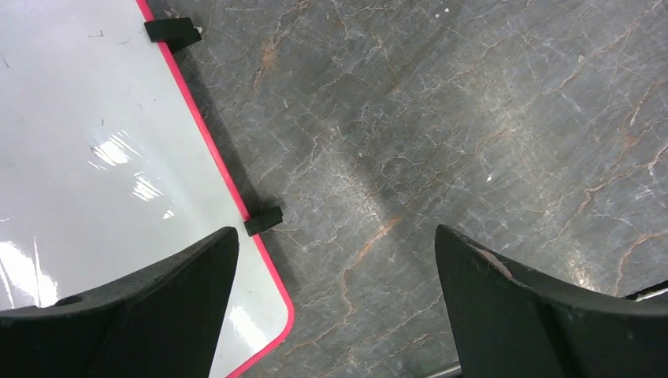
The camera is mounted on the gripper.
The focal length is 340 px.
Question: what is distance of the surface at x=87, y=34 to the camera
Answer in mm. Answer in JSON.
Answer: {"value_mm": 213}

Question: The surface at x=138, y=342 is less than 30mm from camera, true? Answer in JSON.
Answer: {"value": false}

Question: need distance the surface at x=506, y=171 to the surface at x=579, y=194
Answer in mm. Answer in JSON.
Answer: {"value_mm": 64}

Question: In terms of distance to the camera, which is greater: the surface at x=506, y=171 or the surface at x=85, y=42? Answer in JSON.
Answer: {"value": "surface at x=506, y=171"}

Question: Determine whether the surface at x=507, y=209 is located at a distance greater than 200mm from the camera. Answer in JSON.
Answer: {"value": true}

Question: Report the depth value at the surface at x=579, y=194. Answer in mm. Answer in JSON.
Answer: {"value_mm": 275}

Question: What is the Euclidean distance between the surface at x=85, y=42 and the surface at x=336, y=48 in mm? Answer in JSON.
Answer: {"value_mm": 164}

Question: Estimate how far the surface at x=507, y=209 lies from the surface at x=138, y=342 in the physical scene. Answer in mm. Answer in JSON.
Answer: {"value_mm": 279}

